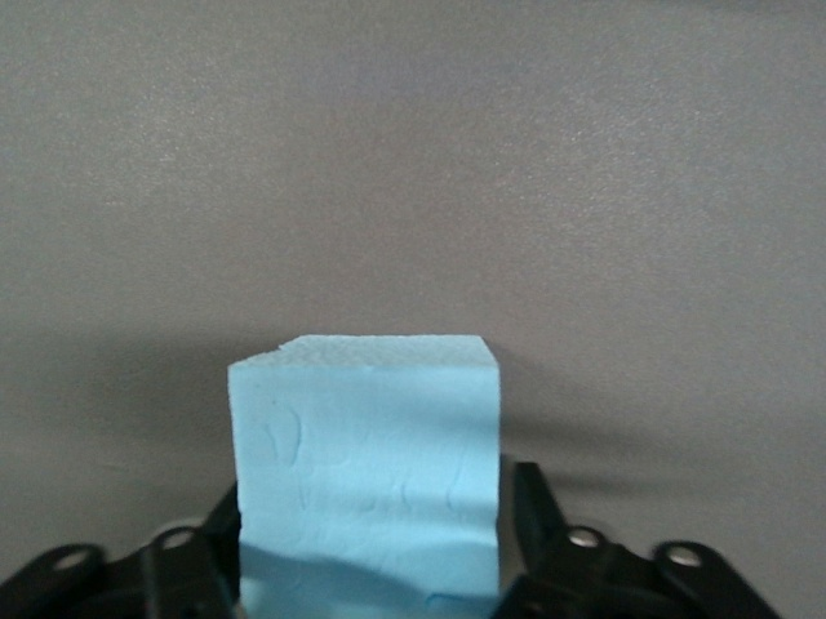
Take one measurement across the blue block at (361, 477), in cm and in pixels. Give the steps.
Physical span: about 5.4 cm
Edge pixels: (238, 477), (497, 477)
Span in pixels = 497 - 238 = 259 px
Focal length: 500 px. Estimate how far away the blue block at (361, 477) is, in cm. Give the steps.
Distance from the camera = focal length * physical span / span in pixels = 500 * 5.4 / 259 = 10.4 cm
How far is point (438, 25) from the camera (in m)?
0.16
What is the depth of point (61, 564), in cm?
10.2
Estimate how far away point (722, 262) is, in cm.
16.0
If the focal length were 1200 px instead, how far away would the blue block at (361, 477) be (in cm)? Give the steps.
Distance from the camera = focal length * physical span / span in pixels = 1200 * 5.4 / 259 = 25.0 cm
